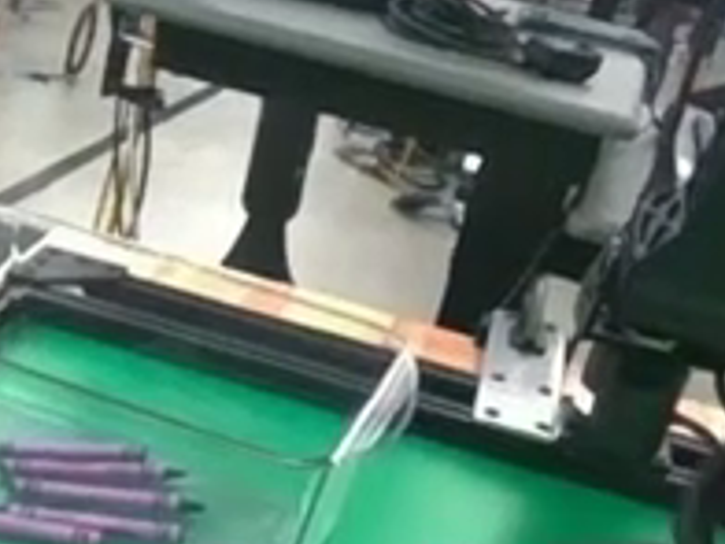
**Question:** is the surface at (9, 338) closer than 1.5 m to the camera
(Y/N)
**Answer:** Y

**Question:** The surface at (438, 16) vs the surface at (305, 253): is the first one nearer the camera? (Y/N)
**Answer:** Y

**Question:** I'm trying to figure out if the surface at (571, 131) or the surface at (116, 346) is closer to the camera. Which?
**Answer:** the surface at (116, 346)

**Question:** For the log: distance between the surface at (9, 338) and the surface at (438, 16)?
**Answer:** 0.569 m

**Question:** In three-dimensional space, how far apart are the surface at (116, 346) and the surface at (305, 253)?
**Answer:** 2.570 m

